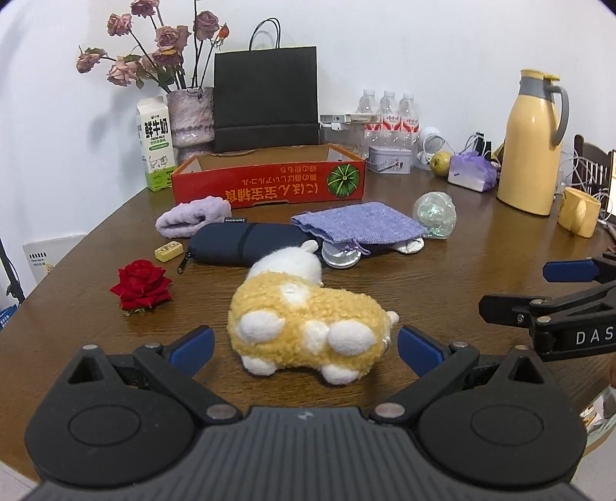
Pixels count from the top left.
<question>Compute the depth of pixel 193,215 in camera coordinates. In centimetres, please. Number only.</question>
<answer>34.4</answer>
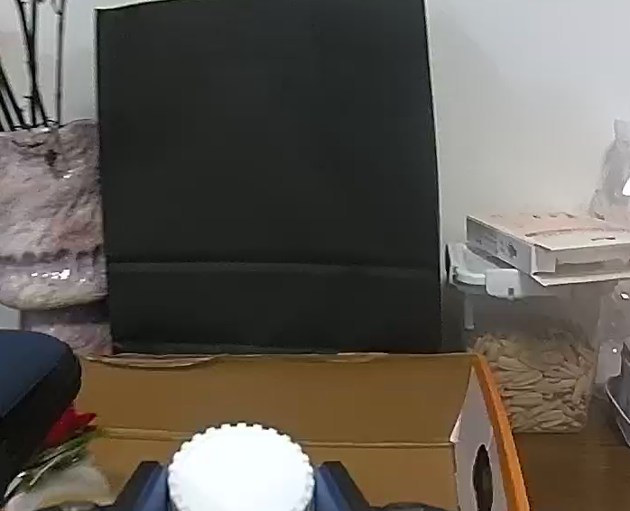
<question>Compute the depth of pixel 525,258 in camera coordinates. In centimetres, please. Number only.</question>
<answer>41.2</answer>
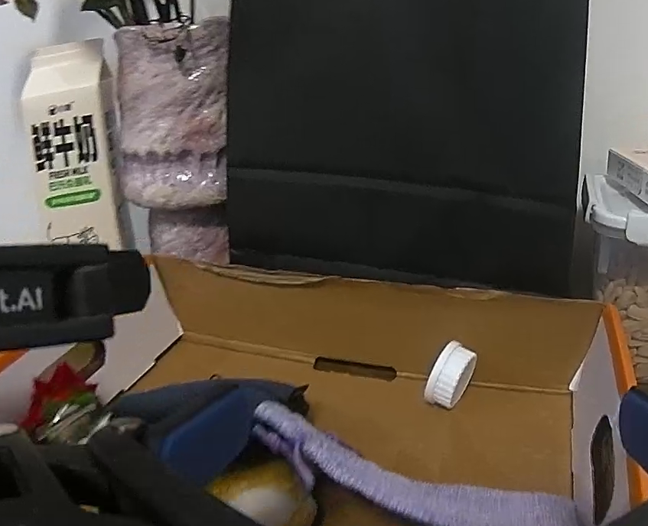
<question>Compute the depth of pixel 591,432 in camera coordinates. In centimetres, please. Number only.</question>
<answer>26.4</answer>
